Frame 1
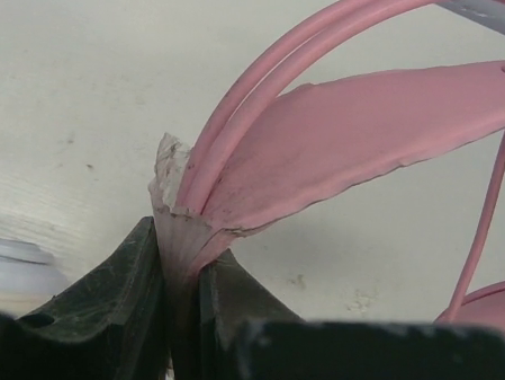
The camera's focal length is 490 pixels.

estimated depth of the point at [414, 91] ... 0.127m
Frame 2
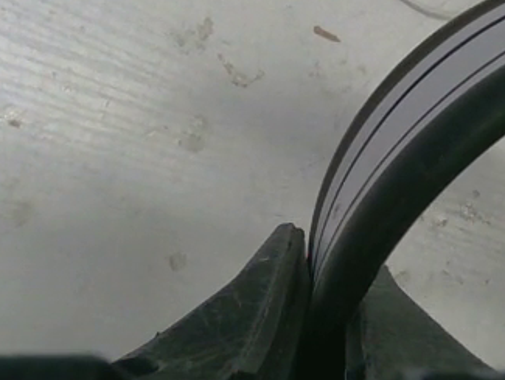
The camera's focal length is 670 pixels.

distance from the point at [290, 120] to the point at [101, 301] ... 0.101m
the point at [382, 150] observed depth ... 0.103m
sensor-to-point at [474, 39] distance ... 0.104m
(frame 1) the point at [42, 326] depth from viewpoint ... 0.065m
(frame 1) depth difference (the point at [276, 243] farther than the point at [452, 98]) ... 0.328m
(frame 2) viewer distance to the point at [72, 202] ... 0.256m
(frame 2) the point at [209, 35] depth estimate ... 0.266m
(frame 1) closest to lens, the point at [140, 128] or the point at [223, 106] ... The point at [223, 106]
